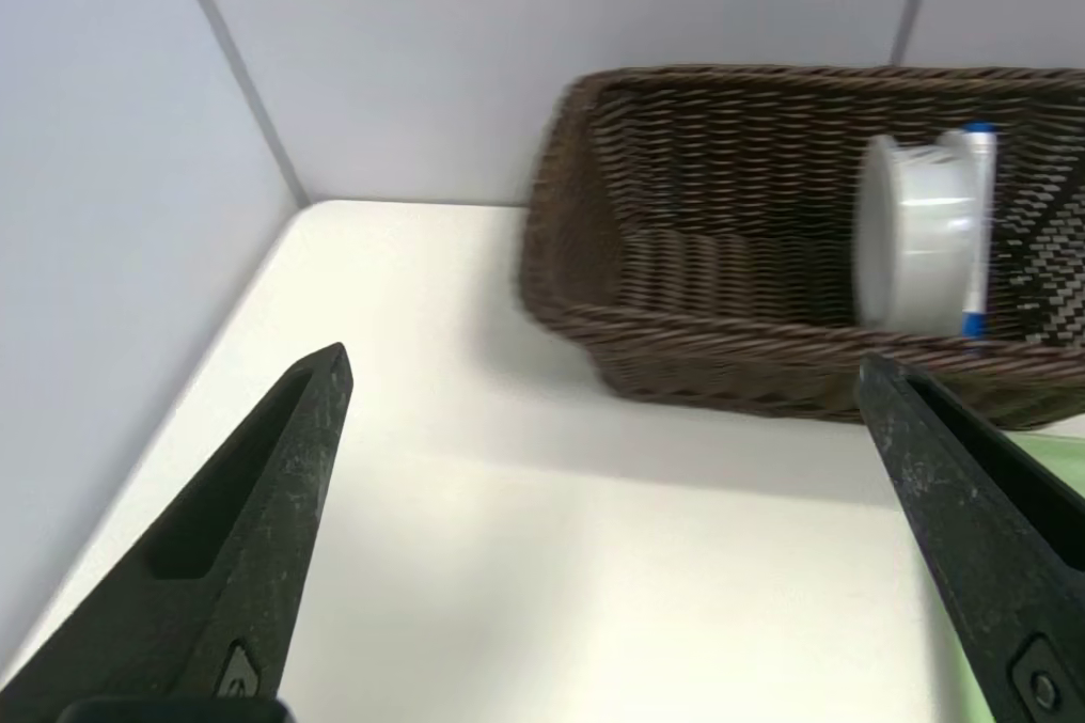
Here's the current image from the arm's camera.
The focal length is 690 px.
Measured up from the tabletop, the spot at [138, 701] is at ten inches.
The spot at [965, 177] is five inches above the tabletop.
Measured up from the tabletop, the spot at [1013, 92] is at four inches.
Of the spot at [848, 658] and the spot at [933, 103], the spot at [933, 103] is higher.
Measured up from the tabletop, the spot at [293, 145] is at two inches.
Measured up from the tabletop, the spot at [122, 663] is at ten inches.
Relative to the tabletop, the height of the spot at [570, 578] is zero inches.
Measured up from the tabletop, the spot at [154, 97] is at five inches.
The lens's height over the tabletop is twelve inches.
